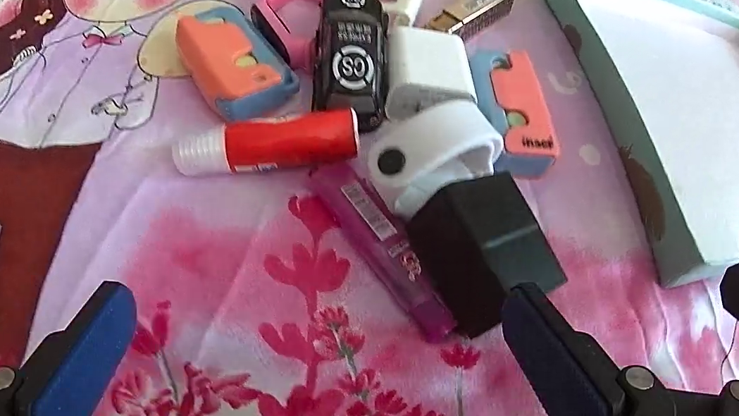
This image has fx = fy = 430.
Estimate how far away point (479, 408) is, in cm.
12.7
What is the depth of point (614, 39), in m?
0.247
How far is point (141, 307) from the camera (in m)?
0.143
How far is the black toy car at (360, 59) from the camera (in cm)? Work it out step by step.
Physical span ≈ 3.3 cm
Endpoints: (313, 57), (388, 61)
Apparent span = √((388 - 313)² + (61 - 57)²) = 75 px
Distance = focal length · physical span / apparent span = 430 · 3.3 / 75 = 18.9 cm
